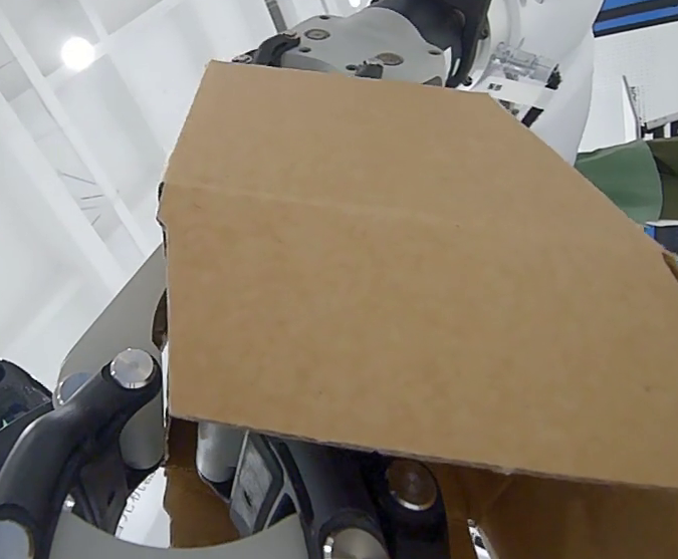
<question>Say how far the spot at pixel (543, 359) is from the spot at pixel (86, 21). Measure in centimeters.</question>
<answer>Around 380.3 cm.</answer>
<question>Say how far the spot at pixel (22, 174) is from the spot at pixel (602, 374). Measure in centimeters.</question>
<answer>Around 332.6 cm.</answer>
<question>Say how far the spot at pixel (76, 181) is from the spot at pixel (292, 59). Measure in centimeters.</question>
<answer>Around 324.9 cm.</answer>
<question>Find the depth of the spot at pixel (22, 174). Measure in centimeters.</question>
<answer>Approximately 262.4 cm.</answer>
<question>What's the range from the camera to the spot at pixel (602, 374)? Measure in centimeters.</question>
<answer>Approximately 7.9 cm.</answer>
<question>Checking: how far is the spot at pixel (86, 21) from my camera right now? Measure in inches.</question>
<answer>It's 114.3 in away.</answer>
